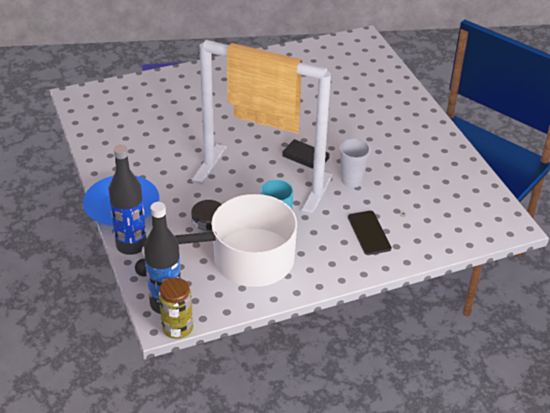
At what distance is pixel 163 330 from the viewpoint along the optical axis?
2176 millimetres

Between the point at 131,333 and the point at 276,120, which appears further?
the point at 131,333

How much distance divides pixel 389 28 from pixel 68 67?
1548 millimetres

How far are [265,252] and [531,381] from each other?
1.410 metres

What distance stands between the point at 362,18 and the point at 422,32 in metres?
0.310

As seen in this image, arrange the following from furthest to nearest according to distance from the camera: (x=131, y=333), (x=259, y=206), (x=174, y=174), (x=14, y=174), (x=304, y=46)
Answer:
(x=14, y=174)
(x=131, y=333)
(x=304, y=46)
(x=174, y=174)
(x=259, y=206)

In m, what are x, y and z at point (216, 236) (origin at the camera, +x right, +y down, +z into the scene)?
(-0.136, 0.069, 2.256)

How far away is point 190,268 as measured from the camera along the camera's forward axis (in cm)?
233.8

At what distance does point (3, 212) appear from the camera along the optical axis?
12.363ft

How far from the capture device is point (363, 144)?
2.529m

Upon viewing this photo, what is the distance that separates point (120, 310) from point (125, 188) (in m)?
1.269

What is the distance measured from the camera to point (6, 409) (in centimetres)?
310.7

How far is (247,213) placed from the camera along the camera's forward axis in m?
2.399

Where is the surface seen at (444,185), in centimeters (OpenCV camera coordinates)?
(44.8, -5.6, 257.4)

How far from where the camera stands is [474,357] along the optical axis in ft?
10.808

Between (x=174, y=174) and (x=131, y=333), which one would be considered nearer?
(x=174, y=174)

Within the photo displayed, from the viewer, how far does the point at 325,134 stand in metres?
2.391
